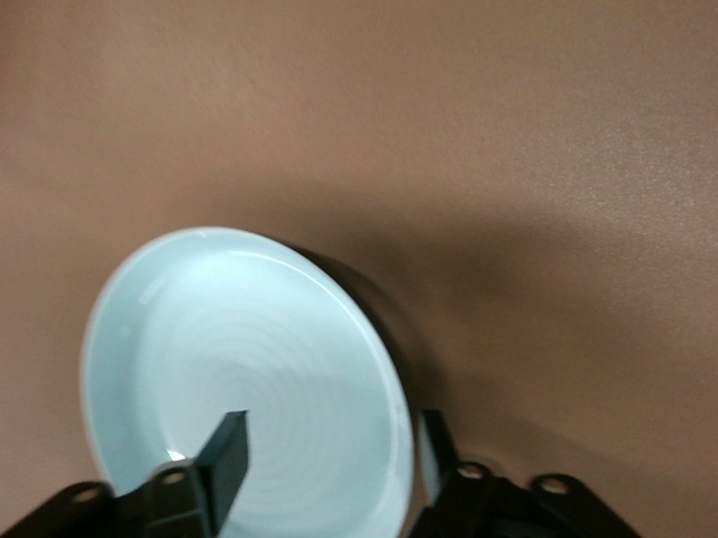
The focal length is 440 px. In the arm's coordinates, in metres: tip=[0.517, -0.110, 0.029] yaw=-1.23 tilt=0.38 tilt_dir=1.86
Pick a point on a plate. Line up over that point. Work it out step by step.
Plate: at (215, 322)
Spot straight below the gripper: (364, 396)
Offset right in the image ≈ -0.082 m
Offset up in the image ≈ 0.028 m
Image right, in the arm's axes = (cos(yaw), sin(yaw)) = (cos(-1.23), sin(-1.23)) = (0.334, -0.942)
Image up, in the arm's axes = (-sin(yaw), cos(yaw)) = (0.942, 0.334)
Move = offset right × image right + offset up × image up = -0.082 × (0.334, -0.942) + 0.028 × (0.942, 0.334) = (-0.001, 0.087) m
Goal = tip + move = (0.517, -0.110) + (-0.001, 0.087) = (0.516, -0.023) m
Length of the move = √((-0.001)² + 0.087²) = 0.087 m
Lined up to begin with (within 0.02 m)? 0.087 ≥ 0.02, so no
